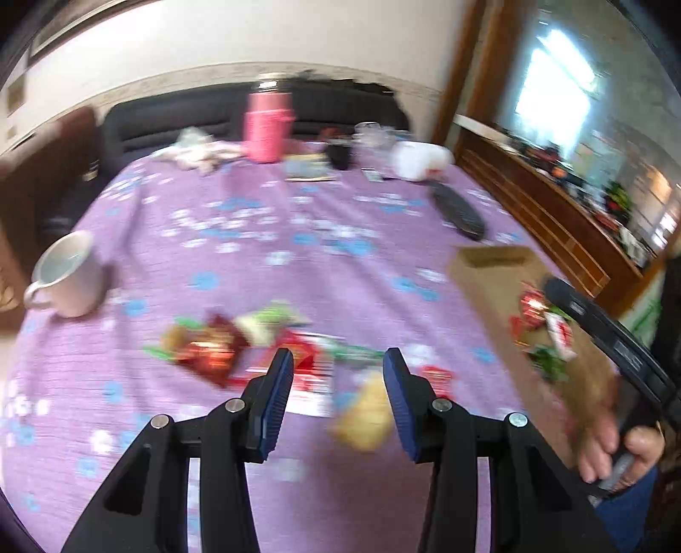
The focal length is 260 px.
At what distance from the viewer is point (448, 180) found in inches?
22.35

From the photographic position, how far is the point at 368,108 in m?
1.259

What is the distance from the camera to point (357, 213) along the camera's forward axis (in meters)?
0.384

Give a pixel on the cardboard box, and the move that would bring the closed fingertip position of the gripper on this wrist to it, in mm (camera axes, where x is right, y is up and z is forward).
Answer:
(490,272), offset (230, 55, 219)

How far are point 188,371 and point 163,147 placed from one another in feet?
4.462

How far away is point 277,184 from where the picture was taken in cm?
41.2

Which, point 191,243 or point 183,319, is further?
point 191,243

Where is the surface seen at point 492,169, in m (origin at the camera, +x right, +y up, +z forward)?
(0.752, 0.573, 1.029)

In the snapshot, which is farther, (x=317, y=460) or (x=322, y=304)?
(x=322, y=304)

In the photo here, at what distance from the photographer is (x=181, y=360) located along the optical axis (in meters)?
0.174

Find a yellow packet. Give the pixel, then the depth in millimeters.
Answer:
(366,417), 182 millimeters

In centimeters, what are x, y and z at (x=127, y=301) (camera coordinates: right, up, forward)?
(-22.5, -1.7, 21.1)

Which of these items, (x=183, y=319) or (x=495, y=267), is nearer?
(x=183, y=319)

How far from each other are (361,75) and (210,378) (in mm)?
1789

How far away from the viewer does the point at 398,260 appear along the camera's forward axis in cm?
32.4

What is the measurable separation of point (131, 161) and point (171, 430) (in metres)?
1.471

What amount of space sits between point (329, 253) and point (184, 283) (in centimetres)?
16.9

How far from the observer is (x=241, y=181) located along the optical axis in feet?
1.347

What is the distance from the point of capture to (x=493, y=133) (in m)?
1.002
